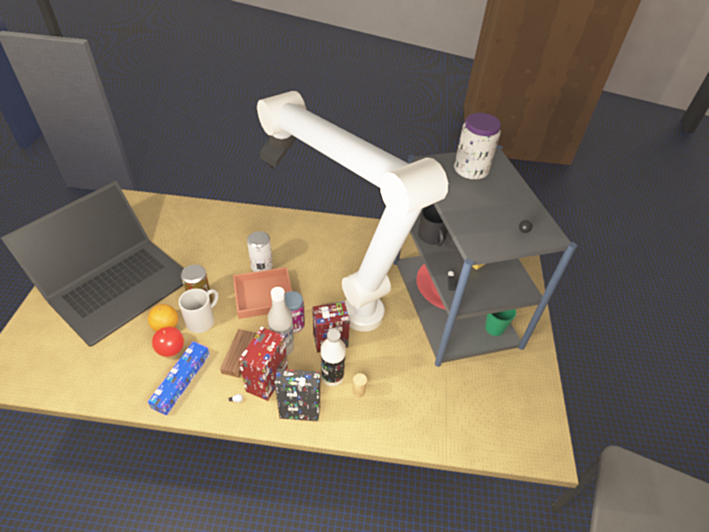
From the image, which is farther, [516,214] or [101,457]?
[101,457]

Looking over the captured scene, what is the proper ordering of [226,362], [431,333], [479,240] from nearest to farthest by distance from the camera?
[479,240] < [226,362] < [431,333]

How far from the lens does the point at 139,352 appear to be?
1356 millimetres

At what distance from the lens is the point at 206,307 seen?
1361 millimetres

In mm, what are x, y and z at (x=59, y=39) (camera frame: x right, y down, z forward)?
(-1230, -945, 2148)

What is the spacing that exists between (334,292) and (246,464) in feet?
2.434

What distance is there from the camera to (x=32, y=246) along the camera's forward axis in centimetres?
139.7

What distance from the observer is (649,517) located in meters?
1.295

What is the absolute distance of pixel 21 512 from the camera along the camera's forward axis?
1.658 metres

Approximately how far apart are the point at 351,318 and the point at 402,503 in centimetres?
74.4

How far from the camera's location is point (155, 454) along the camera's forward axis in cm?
180.6

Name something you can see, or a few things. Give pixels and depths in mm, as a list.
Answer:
- box (298,395): 1155 mm
- can (260,251): 1487 mm
- cylinder (359,385): 1252 mm
- bottle (281,318): 1258 mm

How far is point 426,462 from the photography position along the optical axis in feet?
3.915

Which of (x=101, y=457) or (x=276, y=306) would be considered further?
(x=101, y=457)

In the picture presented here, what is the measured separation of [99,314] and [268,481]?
80.3cm

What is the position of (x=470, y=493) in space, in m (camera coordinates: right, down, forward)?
(0.396, 0.779, 1.764)

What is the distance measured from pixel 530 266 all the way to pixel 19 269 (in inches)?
87.02

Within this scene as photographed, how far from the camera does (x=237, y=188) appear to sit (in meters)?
2.812
